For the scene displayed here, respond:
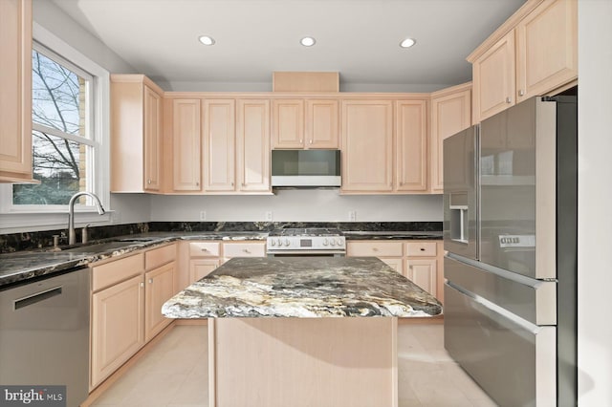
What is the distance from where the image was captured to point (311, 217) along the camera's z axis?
3969mm

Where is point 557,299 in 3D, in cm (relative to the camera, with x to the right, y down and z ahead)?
(123, 47, 158)

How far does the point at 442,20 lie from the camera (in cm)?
262

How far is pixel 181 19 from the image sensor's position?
102 inches

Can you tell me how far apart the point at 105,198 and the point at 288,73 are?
228 centimetres

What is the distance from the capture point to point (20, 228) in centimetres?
212

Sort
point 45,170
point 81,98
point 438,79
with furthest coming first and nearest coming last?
point 438,79 → point 81,98 → point 45,170

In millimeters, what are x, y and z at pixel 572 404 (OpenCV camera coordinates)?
(1276, 964, 1548)

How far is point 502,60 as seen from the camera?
7.50 feet

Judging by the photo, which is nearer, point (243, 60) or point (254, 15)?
point (254, 15)

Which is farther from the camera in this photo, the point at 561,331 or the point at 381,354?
the point at 561,331

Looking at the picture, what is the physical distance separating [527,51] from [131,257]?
10.0ft

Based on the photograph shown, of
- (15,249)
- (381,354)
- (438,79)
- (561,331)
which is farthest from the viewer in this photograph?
(438,79)

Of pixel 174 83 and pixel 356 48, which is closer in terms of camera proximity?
pixel 356 48

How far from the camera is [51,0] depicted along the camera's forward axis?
7.81ft

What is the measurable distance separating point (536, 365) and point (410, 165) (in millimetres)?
2334

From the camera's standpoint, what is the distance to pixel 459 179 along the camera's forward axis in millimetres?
2354

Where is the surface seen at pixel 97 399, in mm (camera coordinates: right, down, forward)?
(-1325, 1246, 2049)

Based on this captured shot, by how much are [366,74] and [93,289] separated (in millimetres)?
3280

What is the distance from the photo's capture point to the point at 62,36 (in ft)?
8.37

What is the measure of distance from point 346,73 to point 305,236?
6.21 ft

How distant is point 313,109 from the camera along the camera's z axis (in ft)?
11.8

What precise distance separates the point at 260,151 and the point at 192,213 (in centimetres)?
119
